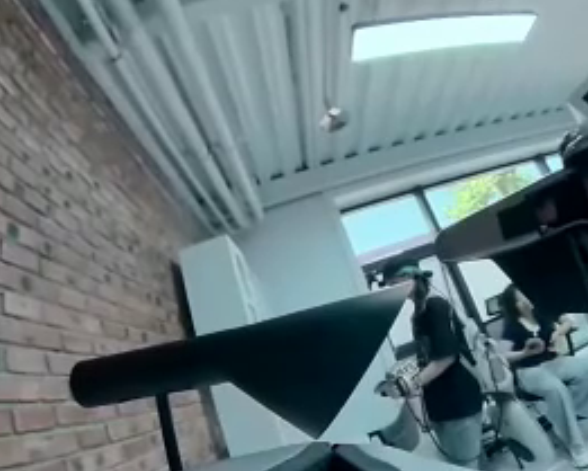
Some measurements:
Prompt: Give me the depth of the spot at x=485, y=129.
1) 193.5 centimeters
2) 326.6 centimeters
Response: 2

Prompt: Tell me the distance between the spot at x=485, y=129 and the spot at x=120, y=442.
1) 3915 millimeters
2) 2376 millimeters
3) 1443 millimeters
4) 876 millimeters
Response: 1

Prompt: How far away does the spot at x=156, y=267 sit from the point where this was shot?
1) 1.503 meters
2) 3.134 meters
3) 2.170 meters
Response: 1

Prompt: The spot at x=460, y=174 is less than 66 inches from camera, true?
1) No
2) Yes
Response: 1

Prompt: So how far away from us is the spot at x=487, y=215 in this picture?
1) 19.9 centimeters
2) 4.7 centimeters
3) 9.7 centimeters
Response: 1

